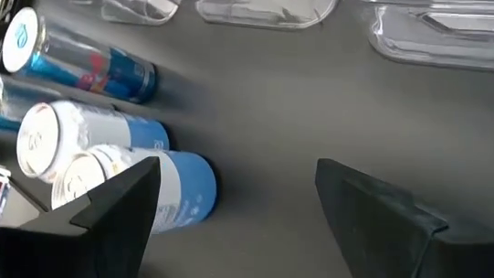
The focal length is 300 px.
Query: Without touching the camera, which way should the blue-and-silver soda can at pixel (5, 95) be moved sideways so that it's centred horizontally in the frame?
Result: Right.
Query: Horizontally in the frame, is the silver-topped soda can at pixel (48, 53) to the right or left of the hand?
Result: Left.
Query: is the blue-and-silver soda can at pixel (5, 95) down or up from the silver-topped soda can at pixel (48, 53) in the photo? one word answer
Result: Down.
